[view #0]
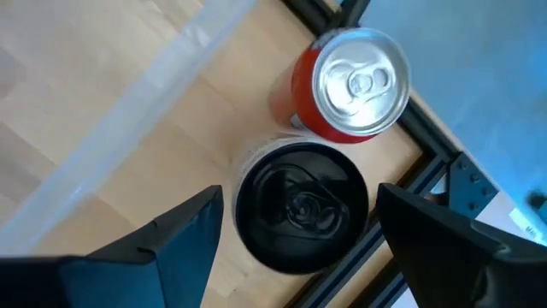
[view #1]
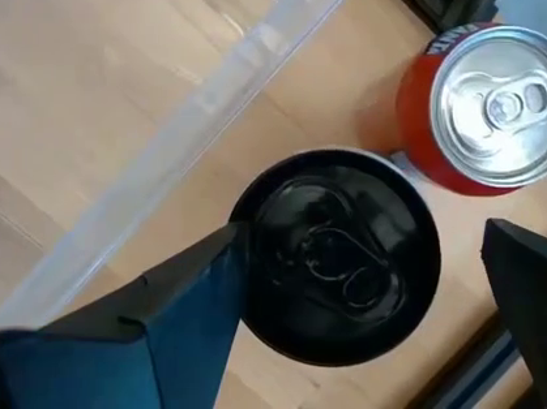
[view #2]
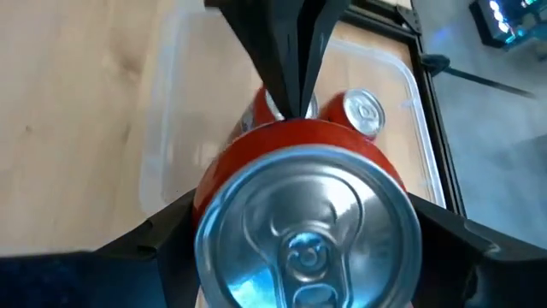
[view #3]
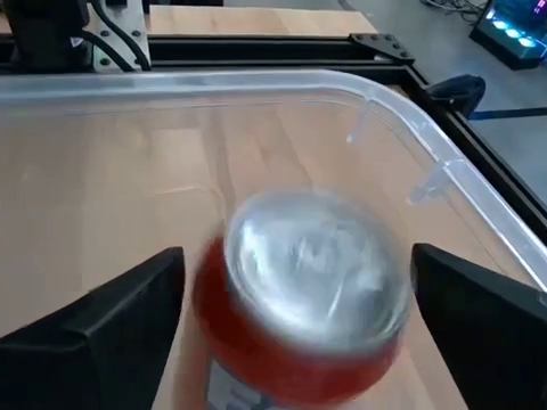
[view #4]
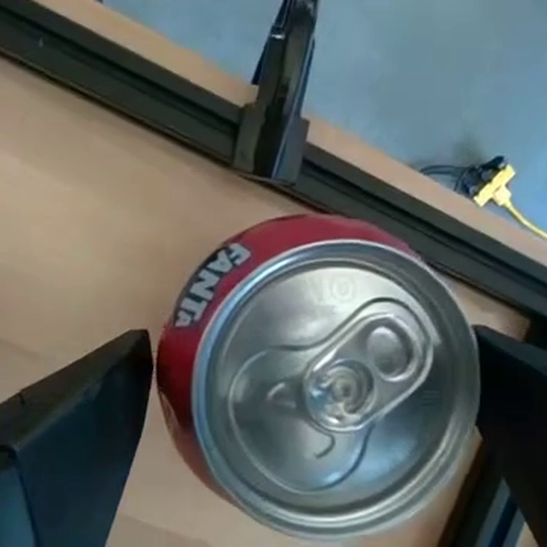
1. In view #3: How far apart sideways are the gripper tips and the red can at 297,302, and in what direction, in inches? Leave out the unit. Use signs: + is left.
0.1
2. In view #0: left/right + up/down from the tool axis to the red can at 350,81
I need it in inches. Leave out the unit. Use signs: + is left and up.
[-1.2, 1.6]
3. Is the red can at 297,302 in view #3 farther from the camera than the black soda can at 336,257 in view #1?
no
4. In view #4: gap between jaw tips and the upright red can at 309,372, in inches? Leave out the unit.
0.9
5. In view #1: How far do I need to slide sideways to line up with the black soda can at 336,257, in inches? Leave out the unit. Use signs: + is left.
0.3
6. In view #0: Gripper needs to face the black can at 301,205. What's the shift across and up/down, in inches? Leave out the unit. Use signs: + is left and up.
[-0.1, -0.2]
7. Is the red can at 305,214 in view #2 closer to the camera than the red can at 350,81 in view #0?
yes
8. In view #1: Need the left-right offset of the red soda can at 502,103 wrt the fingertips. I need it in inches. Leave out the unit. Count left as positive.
-1.9
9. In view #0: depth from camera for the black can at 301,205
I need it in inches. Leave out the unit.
4.5
